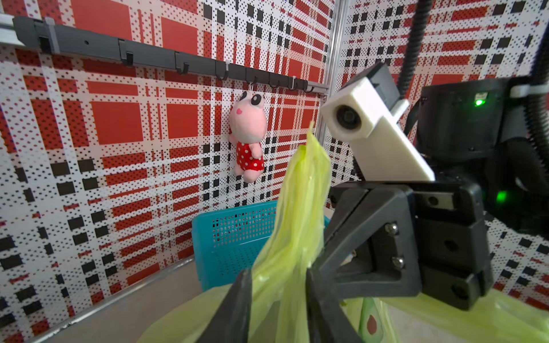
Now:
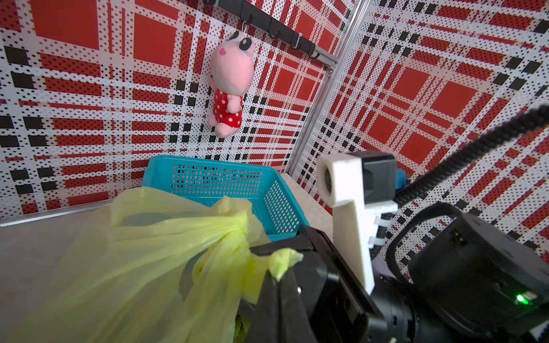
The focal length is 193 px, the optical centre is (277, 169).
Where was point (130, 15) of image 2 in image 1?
[163, 107]
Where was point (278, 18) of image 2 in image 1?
[273, 70]
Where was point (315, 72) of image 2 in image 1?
[311, 102]
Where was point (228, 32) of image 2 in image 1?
[237, 94]
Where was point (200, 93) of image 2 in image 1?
[222, 150]
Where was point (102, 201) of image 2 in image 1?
[155, 273]
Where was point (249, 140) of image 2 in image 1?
[268, 178]
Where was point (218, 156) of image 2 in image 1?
[245, 201]
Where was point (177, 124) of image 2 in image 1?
[207, 183]
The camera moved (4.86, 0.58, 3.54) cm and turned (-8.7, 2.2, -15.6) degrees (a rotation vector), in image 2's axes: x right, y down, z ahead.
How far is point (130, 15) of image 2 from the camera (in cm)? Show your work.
Same point in image 1: (163, 107)
Lens distortion: small, but non-square pixels can throw off triangulation
Estimated depth ≈ 32.2 cm
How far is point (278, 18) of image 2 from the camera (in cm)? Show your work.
Same point in image 1: (273, 70)
Lens distortion: small, but non-square pixels can throw off triangulation
Estimated depth ≈ 48.4 cm
